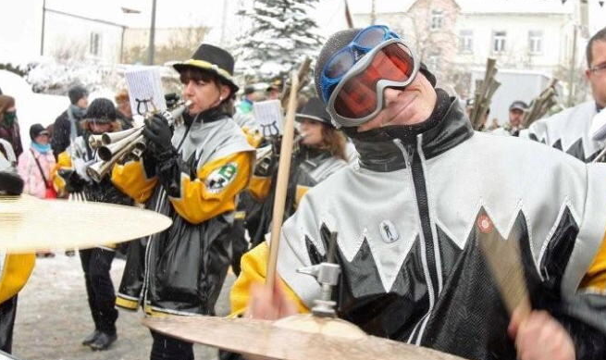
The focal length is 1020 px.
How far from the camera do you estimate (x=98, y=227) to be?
2344 mm

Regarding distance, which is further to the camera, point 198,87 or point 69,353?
point 69,353

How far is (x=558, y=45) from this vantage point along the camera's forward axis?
200 feet

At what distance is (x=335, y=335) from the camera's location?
183 centimetres

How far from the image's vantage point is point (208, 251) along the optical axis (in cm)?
563

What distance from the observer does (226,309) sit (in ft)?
31.9

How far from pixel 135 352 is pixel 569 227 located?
5.76 m

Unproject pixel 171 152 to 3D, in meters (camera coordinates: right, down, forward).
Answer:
(-0.71, -0.15, 5.52)

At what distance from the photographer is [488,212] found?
97.3 inches

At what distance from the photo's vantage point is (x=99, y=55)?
173ft

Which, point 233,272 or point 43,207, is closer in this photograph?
point 43,207

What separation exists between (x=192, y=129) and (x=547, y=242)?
360 cm

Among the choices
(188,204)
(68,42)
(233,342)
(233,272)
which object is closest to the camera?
(233,342)

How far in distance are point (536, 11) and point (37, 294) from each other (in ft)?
179

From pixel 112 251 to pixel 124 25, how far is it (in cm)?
4783

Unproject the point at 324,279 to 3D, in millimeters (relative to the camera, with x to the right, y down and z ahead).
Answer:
(42, 194, 1999)

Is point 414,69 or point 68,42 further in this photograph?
point 68,42

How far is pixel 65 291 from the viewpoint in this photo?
1029 cm

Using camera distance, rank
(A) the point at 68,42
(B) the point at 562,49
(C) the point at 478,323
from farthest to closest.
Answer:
(B) the point at 562,49 → (A) the point at 68,42 → (C) the point at 478,323

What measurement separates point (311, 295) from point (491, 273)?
46cm

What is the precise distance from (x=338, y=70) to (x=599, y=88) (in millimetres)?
2217

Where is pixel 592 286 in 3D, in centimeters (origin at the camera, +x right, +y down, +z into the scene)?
(73, 27, 254)

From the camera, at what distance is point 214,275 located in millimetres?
5646
